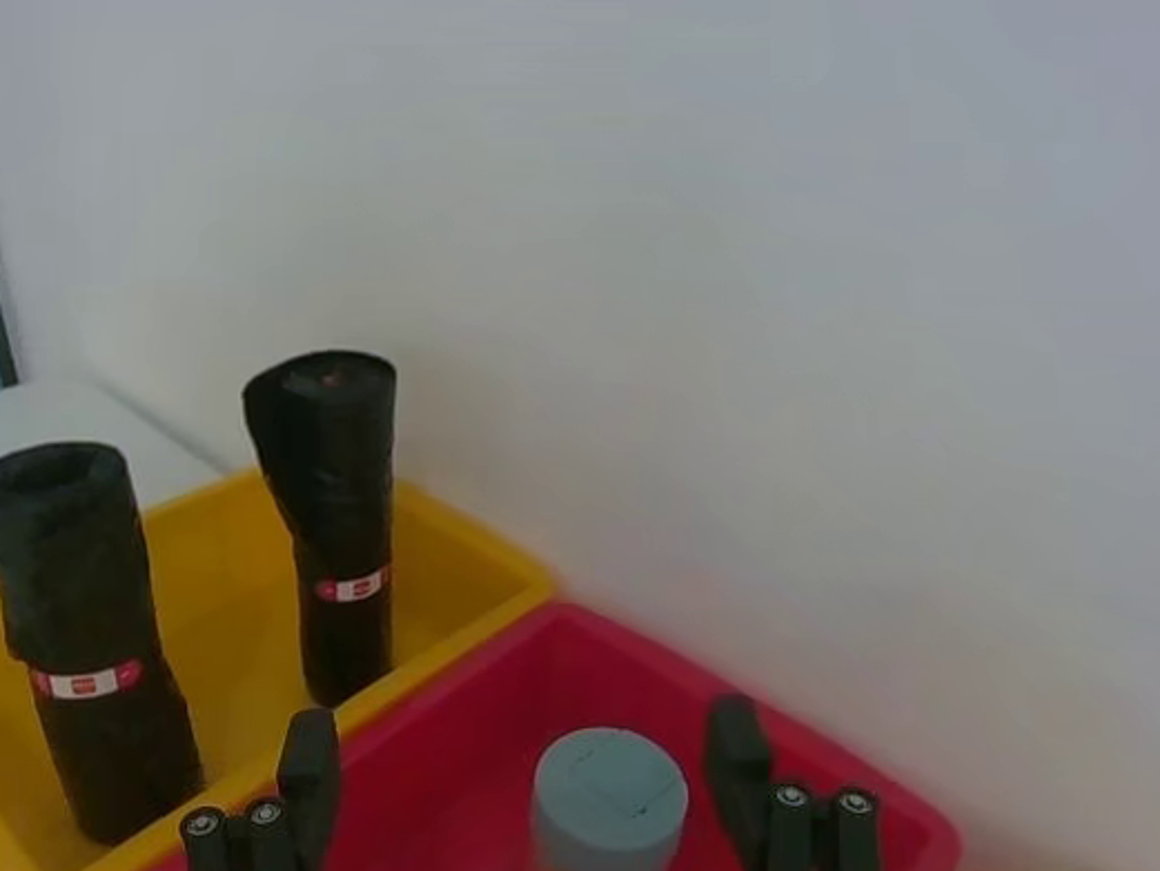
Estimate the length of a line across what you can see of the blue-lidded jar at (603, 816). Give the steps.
True size ≈ 4.7 cm
Edge pixels: (532, 809), (683, 825)
Apparent size = sqrt((683 - 532)^2 + (825 - 809)^2) = 152 px
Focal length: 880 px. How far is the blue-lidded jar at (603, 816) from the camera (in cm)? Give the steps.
Depth = focal length * true size / apparent size = 880 * 4.7 / 152 = 27.2 cm
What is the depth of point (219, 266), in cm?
50.8
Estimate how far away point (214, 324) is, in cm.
53.4
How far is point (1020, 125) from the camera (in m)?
0.222
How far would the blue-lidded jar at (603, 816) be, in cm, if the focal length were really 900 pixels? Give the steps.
Depth = focal length * true size / apparent size = 900 * 4.7 / 152 = 27.8 cm
